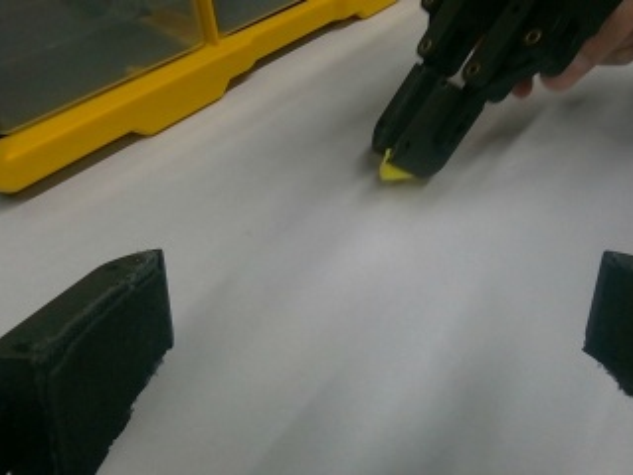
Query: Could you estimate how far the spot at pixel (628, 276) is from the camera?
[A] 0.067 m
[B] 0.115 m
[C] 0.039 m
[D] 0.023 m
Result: [A] 0.067 m
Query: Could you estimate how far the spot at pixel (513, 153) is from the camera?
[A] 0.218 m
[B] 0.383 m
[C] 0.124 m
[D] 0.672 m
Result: [A] 0.218 m
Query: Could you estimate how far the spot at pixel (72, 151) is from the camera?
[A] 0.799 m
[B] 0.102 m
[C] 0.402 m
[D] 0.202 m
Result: [D] 0.202 m
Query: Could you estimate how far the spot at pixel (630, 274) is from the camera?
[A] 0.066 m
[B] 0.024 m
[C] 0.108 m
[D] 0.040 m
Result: [A] 0.066 m
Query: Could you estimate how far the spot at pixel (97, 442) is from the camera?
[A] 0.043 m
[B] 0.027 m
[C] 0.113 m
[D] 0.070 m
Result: [D] 0.070 m
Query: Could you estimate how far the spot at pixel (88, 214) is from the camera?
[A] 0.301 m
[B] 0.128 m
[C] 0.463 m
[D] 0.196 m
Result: [D] 0.196 m
